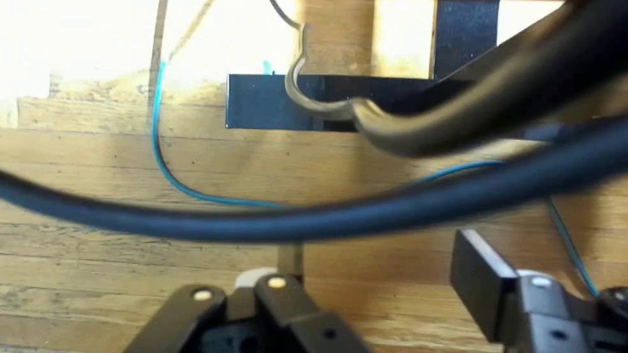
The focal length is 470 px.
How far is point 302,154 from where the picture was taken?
0.756 metres

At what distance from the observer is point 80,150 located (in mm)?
764

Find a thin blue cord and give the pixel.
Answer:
[155, 127]

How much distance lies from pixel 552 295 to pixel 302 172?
643 millimetres

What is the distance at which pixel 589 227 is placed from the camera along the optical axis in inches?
29.74

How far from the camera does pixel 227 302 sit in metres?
0.119

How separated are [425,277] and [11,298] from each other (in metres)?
0.700

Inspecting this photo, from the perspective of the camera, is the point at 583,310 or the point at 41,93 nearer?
the point at 583,310

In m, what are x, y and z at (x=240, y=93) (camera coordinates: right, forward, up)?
(-0.098, 0.628, 0.110)

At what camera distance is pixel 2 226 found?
769 millimetres

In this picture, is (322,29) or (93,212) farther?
(322,29)

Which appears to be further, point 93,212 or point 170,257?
point 170,257

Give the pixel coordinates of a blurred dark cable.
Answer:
(273, 225)

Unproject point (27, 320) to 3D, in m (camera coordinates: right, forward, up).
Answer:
(-0.492, 0.774, -0.248)

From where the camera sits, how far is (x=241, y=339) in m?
0.114

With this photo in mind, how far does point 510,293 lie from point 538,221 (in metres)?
0.694

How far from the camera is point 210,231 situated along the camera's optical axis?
0.265 feet

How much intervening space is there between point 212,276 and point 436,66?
0.470m

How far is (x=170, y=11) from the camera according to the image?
75.2 centimetres
